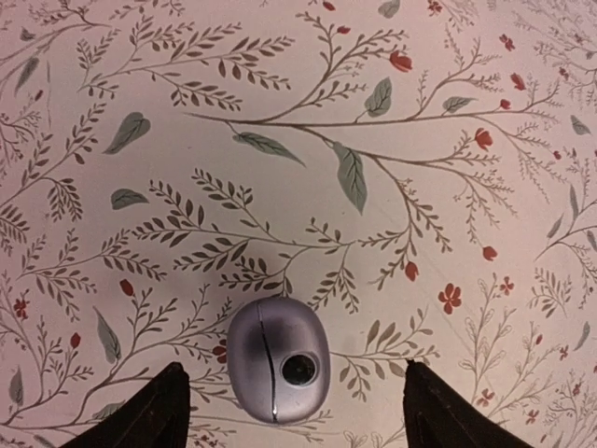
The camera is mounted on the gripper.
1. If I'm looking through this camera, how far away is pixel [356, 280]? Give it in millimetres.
163 mm
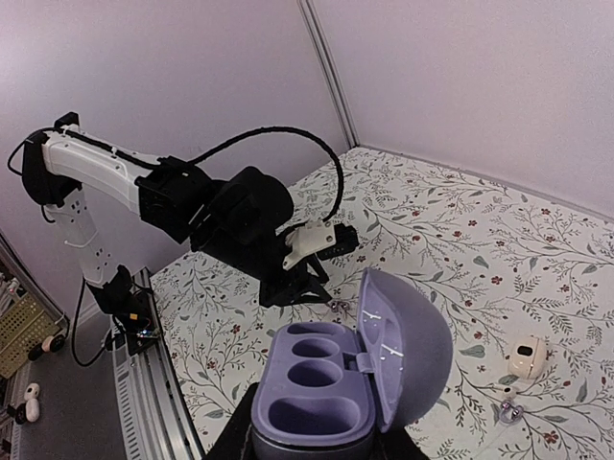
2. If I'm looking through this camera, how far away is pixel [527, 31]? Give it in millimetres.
386 mm
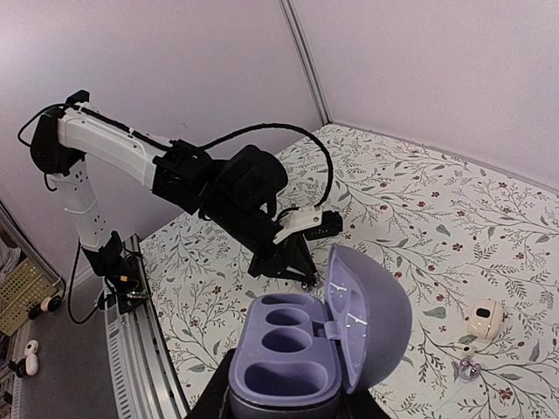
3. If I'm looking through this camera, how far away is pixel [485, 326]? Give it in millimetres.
284 mm
